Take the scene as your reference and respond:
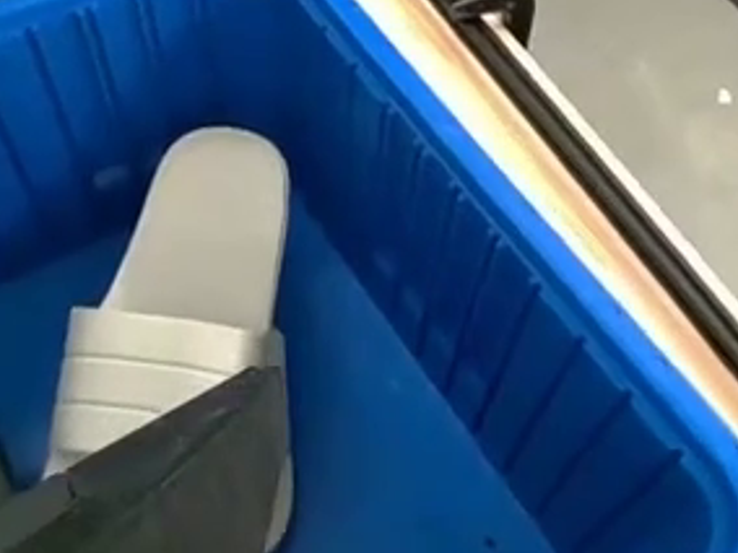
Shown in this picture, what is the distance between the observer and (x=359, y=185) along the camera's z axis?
53.2 cm

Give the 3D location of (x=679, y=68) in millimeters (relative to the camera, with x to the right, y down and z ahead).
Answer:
(763, -511, 1983)

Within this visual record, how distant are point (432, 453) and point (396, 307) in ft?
0.323

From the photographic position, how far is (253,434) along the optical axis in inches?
3.72

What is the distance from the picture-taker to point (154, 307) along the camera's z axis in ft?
1.585

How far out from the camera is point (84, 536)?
6.6 centimetres

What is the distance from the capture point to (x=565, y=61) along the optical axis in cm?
197.5

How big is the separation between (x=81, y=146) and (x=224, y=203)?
10.4 centimetres

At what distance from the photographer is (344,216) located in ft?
1.902

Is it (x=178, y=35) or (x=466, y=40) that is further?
(x=466, y=40)

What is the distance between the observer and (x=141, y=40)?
1.691 feet

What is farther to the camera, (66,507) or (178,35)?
(178,35)

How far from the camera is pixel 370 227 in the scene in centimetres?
54.9

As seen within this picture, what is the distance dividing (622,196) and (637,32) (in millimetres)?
1569

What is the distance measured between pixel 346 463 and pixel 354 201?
16.8 centimetres

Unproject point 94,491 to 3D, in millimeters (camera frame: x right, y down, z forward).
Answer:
(-23, 18, 74)

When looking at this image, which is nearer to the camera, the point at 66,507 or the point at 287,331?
the point at 66,507
